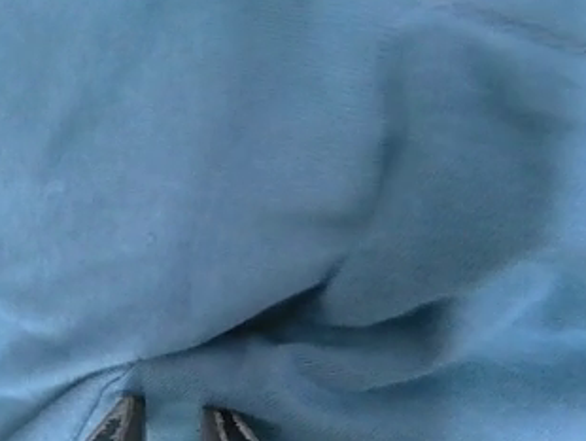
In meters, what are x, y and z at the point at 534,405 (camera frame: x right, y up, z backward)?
(0.038, -0.030, -0.121)

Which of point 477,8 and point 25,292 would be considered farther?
point 25,292

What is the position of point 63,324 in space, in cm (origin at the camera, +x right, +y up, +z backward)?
(-4.3, -1.9, -13.4)

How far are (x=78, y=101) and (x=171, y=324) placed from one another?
0.041 meters

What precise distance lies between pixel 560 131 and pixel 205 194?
5.2cm

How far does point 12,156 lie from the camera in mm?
127

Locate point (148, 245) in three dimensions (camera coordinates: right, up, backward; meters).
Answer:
(-0.025, -0.004, -0.126)

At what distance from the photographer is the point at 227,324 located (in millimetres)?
126

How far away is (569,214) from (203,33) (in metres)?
0.059

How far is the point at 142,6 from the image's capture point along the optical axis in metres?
0.115

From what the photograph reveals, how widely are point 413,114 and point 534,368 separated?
0.145 ft

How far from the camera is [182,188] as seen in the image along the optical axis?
122 mm

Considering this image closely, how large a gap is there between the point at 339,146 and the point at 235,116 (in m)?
0.017

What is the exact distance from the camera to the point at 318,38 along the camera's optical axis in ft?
0.367

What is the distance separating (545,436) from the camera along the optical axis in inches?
4.82

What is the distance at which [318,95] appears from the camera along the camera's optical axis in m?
0.113

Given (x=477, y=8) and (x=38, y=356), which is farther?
(x=38, y=356)

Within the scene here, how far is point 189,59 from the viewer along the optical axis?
116 millimetres

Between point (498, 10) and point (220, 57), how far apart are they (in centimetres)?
3.9

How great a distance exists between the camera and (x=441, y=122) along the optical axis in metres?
0.111

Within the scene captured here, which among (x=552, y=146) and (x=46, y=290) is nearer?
(x=552, y=146)
